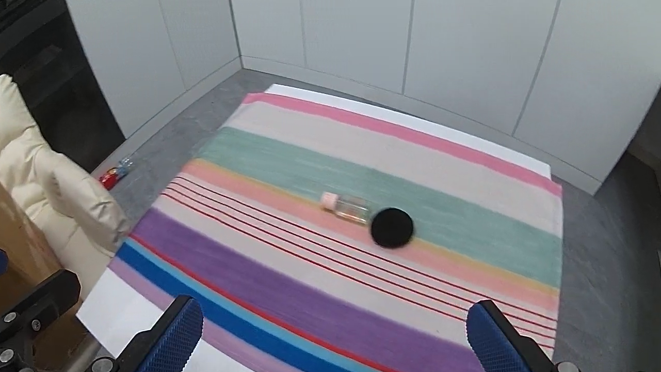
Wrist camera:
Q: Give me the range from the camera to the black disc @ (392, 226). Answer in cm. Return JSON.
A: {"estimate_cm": 38.2}
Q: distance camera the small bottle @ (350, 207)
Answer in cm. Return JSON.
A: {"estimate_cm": 40.1}
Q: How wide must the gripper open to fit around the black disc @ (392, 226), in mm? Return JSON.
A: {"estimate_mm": 53}
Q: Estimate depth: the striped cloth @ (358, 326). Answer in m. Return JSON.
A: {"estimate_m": 0.318}
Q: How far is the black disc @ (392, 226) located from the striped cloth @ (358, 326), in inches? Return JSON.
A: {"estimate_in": 5.1}
